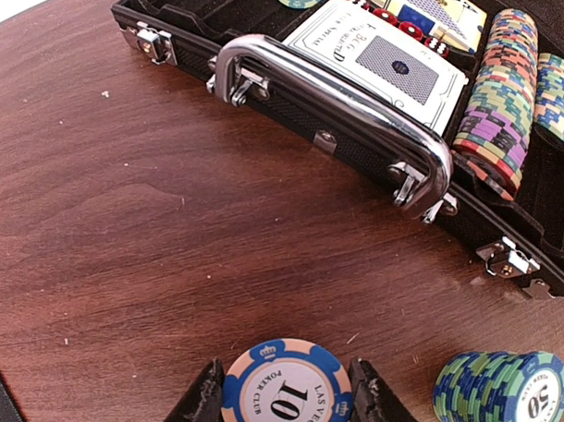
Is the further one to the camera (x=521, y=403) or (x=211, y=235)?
(x=211, y=235)

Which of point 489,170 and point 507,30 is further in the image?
point 507,30

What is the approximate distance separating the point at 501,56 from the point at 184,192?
192 millimetres

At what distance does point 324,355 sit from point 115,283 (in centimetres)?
9.5

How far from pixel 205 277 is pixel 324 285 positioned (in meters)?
0.051

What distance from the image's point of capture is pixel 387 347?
0.402ft

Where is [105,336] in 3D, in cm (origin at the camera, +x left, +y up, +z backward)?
(7.8, -5.5, -11.6)

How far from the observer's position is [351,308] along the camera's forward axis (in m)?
0.127

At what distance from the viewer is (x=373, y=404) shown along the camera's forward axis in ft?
0.210

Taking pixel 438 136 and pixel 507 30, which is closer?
pixel 438 136

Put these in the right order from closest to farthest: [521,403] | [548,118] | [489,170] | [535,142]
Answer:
[521,403], [489,170], [548,118], [535,142]

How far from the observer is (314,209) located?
14.1cm

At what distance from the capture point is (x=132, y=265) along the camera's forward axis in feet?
0.417

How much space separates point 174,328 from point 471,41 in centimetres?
23.7

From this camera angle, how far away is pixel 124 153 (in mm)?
144

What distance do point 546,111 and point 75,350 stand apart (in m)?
0.285

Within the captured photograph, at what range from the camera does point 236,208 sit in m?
0.139

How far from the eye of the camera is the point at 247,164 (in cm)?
14.6

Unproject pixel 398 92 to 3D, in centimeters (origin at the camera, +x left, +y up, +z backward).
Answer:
(-5.5, 5.6, -13.4)

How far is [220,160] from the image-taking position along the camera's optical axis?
14.6cm

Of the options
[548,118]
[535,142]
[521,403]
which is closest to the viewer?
[521,403]

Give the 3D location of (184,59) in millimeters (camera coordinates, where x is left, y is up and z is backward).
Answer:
(52, 80, -147)

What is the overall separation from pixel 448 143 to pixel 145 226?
146 millimetres
